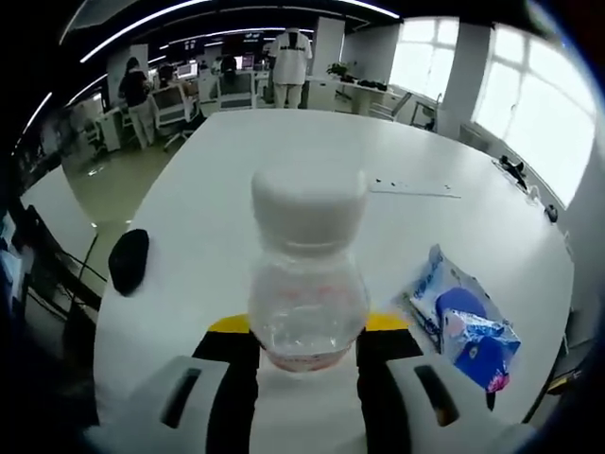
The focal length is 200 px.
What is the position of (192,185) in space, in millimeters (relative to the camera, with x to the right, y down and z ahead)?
(-221, -75, 327)

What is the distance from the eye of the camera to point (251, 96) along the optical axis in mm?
1919

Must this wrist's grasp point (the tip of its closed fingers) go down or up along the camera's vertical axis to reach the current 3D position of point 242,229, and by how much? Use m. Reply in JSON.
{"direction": "up", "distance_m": 0.045}

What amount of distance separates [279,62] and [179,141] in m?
1.724

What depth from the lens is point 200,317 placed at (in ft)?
0.575

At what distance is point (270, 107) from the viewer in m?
2.335

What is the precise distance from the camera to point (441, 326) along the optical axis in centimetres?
16.9

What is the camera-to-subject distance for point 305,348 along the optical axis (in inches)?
2.72

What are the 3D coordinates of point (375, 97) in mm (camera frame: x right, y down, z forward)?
(1141, -2170, 2746)

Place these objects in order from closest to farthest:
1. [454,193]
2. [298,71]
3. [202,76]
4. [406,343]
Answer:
[406,343] → [454,193] → [298,71] → [202,76]

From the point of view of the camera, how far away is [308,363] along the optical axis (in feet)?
0.240

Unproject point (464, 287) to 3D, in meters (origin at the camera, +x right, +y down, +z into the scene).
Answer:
(0.229, 0.090, 0.215)

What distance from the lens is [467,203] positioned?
398 mm

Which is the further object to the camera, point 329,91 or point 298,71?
point 329,91

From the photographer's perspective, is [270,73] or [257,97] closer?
[270,73]

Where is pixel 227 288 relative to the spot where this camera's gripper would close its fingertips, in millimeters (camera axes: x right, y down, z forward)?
(-90, 20, 81)

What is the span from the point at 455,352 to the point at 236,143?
1.923ft

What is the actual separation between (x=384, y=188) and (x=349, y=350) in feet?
1.014

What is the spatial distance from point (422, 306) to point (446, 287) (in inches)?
2.30

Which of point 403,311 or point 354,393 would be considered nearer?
point 354,393

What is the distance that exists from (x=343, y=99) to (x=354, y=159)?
4.587 meters

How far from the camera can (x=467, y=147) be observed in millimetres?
913

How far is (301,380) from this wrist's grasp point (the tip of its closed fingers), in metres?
0.098

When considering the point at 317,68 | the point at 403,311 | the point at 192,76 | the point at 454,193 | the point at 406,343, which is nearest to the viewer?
the point at 406,343

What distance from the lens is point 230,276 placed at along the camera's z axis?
0.707 feet

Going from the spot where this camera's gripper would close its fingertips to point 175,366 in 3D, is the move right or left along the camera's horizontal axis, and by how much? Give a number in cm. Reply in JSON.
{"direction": "left", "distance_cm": 4.8}

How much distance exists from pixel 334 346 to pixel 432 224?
33.7cm
